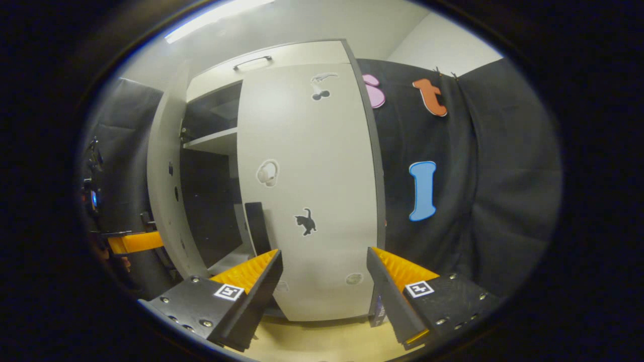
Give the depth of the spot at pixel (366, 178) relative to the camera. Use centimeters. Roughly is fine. 29
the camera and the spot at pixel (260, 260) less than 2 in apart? no
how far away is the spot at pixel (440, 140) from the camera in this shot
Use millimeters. 584
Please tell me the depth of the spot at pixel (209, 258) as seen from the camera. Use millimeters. 377
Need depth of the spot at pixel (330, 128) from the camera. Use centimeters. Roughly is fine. 29
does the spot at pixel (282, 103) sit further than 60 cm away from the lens no
